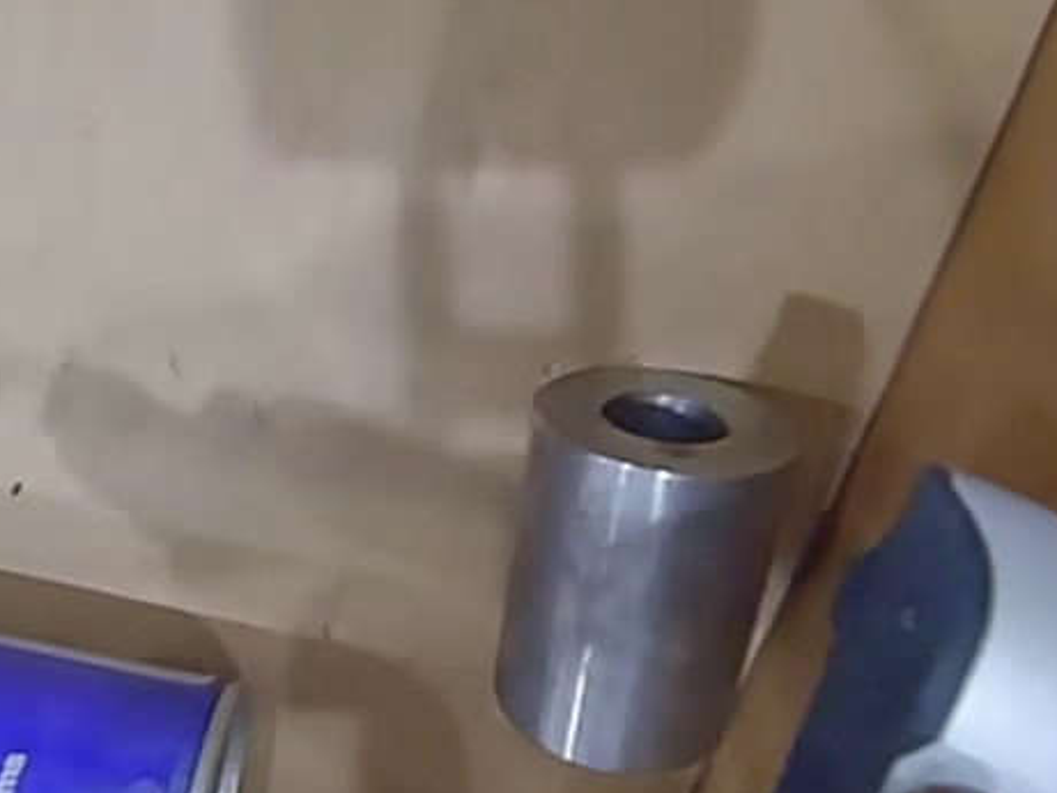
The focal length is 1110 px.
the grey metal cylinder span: 6.1 cm
